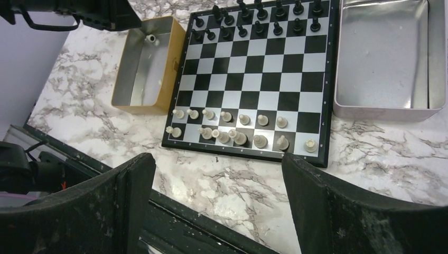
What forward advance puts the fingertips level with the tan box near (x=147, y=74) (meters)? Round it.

Around 0.33m forward.

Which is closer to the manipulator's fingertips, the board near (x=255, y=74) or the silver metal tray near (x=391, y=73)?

The board.

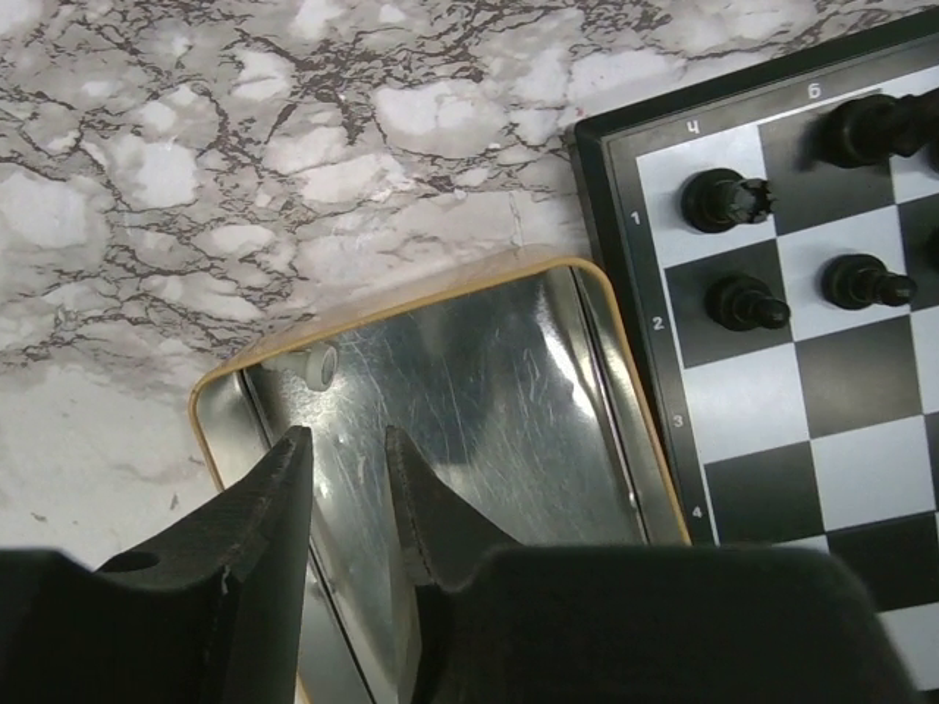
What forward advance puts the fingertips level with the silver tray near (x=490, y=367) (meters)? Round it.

Around 0.05m forward.

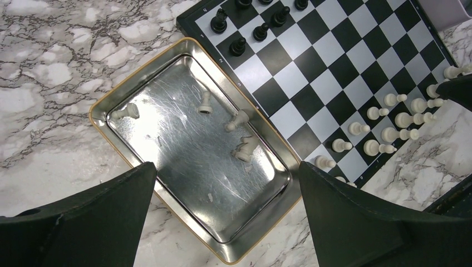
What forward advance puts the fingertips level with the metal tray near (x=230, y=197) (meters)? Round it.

Around 0.04m forward.

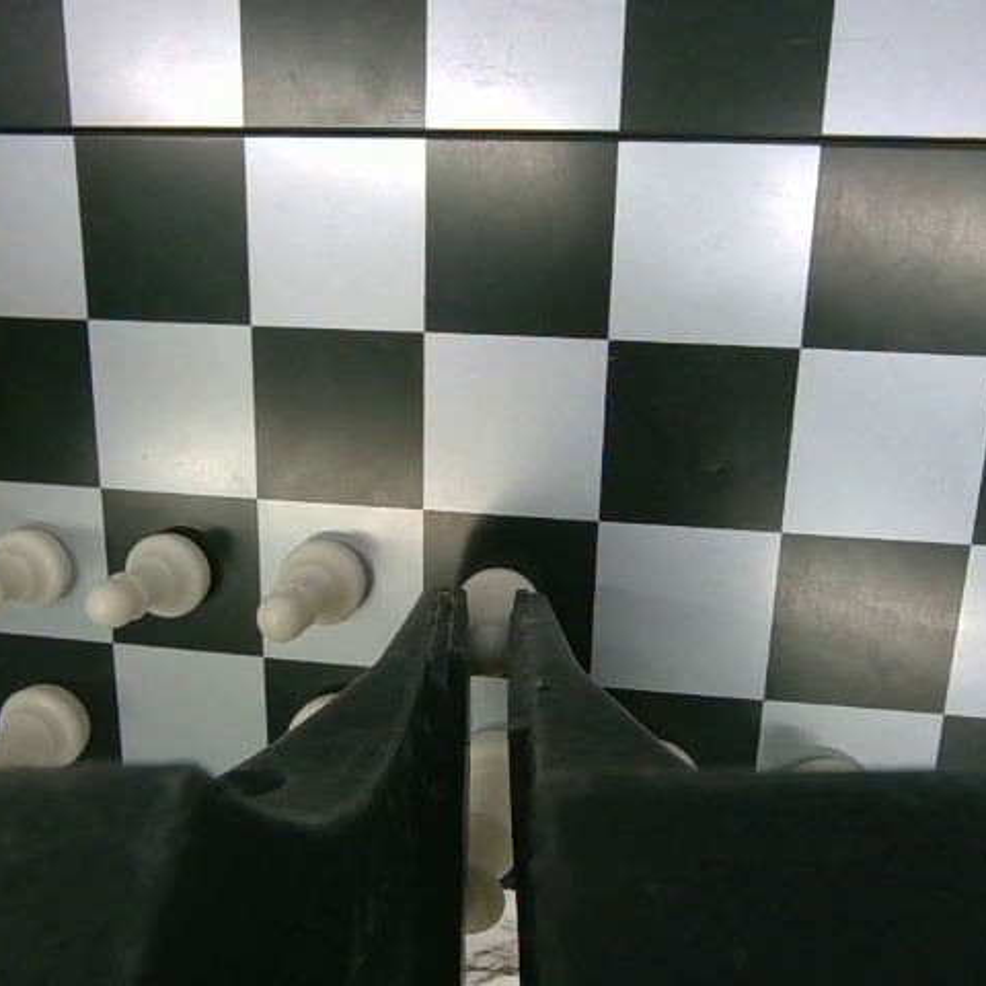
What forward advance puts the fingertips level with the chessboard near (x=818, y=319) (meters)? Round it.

Around 0.03m forward.

